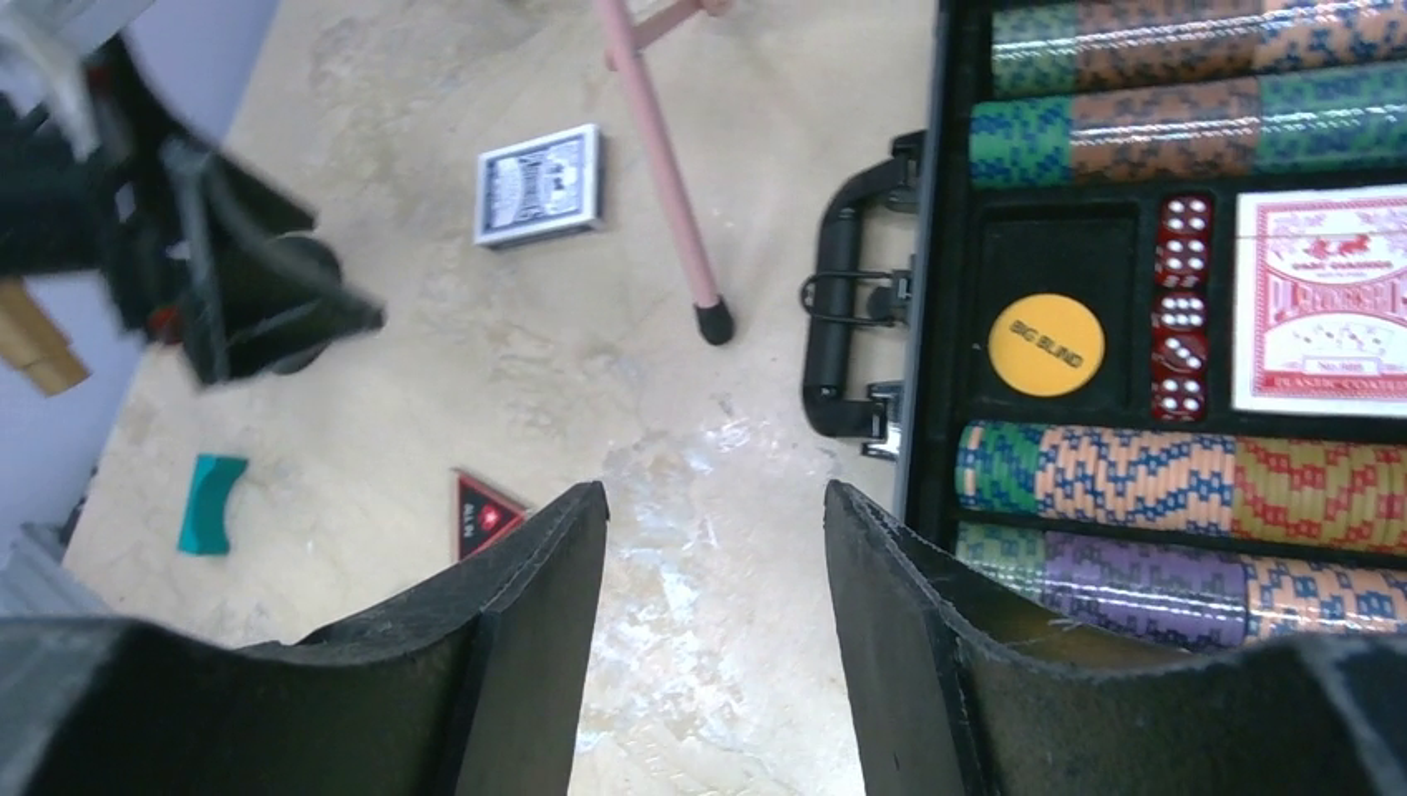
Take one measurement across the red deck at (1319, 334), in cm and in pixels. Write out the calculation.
Actual size ≈ 9.0 cm
Edges: (1319, 191), (1319, 415)
Size in the image = 415 − 191 = 224 px
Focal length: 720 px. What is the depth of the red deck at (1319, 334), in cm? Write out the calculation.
Distance = focal length × actual size ÷ size in the image = 720 × 9.0 ÷ 224 = 28.9 cm
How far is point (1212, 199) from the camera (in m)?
0.303
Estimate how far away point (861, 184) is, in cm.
36.1
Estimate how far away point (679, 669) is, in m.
0.390
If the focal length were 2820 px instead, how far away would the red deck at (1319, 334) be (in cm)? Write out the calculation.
Distance = focal length × actual size ÷ size in the image = 2820 × 9.0 ÷ 224 = 113.3 cm
